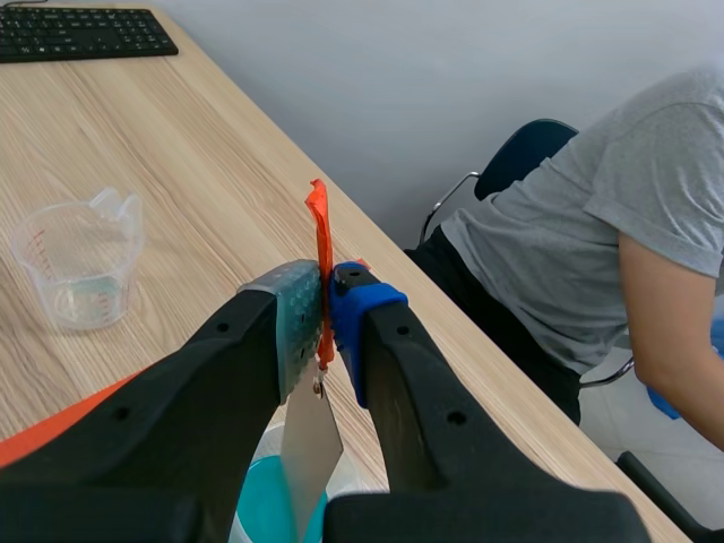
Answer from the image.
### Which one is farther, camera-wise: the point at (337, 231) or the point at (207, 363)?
the point at (337, 231)

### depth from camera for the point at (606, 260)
66.9 centimetres

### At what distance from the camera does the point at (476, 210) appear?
87.1 centimetres

